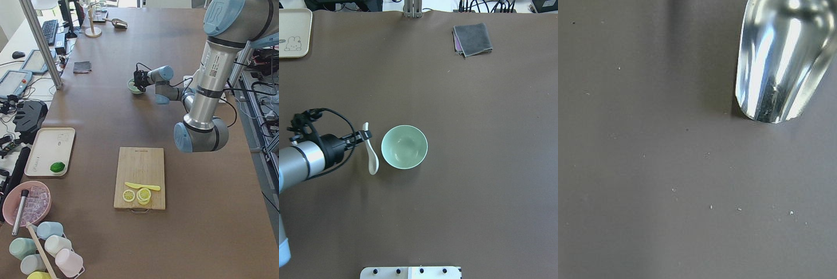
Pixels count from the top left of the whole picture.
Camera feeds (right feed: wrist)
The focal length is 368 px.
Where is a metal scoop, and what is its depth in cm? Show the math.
Location: (791, 48)
Endpoints: (739, 44), (833, 55)
Apparent size = sqrt((833 - 739)^2 + (55 - 44)^2) = 95 px
Physical size: about 9.2 cm
Distance = focal length * physical size / apparent size = 368 * 9.2 / 95 = 35.6 cm
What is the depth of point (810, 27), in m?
0.361
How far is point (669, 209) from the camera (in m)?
0.380
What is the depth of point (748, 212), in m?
0.376
